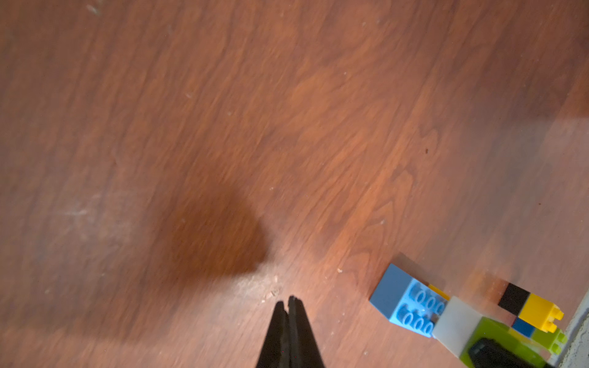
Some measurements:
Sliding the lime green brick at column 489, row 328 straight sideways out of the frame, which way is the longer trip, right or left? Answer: left
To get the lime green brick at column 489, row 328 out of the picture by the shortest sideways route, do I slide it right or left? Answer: right
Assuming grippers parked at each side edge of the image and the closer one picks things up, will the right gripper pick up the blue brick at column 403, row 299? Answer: yes
